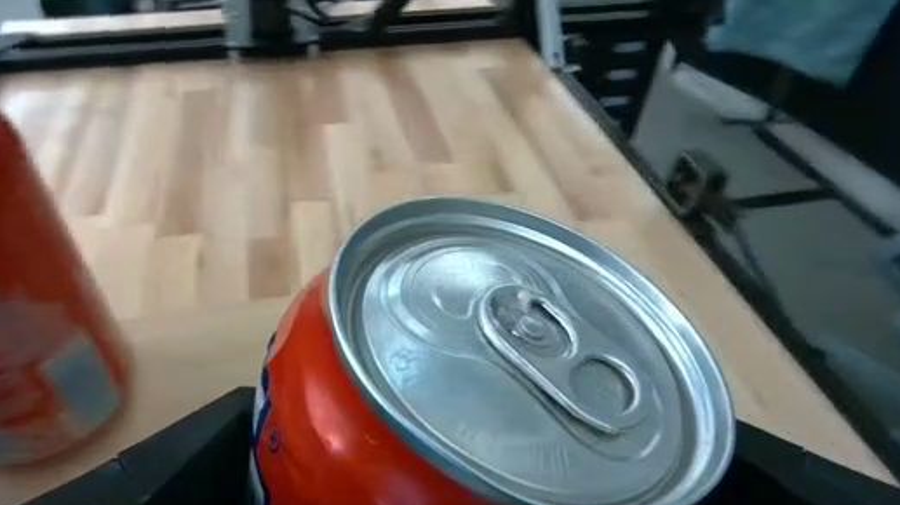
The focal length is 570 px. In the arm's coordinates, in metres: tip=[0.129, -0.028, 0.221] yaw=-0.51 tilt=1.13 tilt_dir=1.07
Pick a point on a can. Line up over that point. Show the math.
Can: pixel (495, 420)
Where the gripper would land: (444, 413)
Gap right in the picture: about 0.005 m
Gap up in the picture: about -0.023 m
Picture right, in the arm's axes = (cos(yaw), sin(yaw)) = (cos(-0.51), sin(-0.51)) = (0.873, -0.488)
Picture up, in the arm's axes = (-sin(yaw), cos(yaw)) = (0.488, 0.873)
Move = gap right * picture right + gap up * picture up = 0.005 * (0.873, -0.488) + (-0.023) * (0.488, 0.873) = (-0.007, -0.023) m
Goal = tip + move = (0.129, -0.028) + (-0.007, -0.023) = (0.122, -0.051) m
Distance to move = sqrt((-0.007)^2 + (-0.023)^2) = 0.024 m
Lined up before the move (within 0.02 m)? 0.024 >= 0.02, so no
